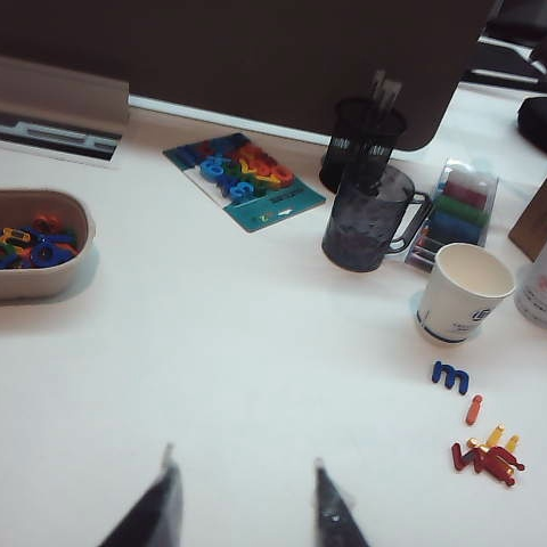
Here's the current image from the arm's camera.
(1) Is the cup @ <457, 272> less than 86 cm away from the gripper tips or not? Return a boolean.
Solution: true
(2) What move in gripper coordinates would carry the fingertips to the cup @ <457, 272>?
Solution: 16.2 cm right, 18.4 cm down, 37.2 cm forward
